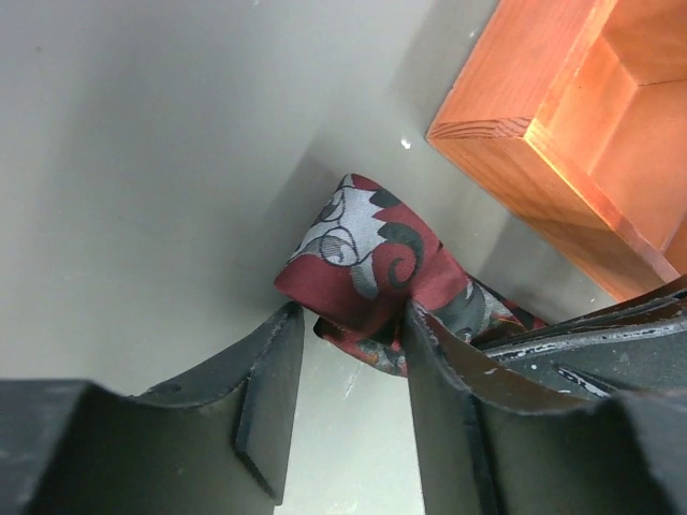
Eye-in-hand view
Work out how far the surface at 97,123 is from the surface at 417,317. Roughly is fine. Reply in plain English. Somewhere around 11 cm.
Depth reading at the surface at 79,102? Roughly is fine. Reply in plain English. About 11 cm.
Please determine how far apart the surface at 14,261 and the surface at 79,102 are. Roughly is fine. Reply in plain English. My estimate is 5 cm.
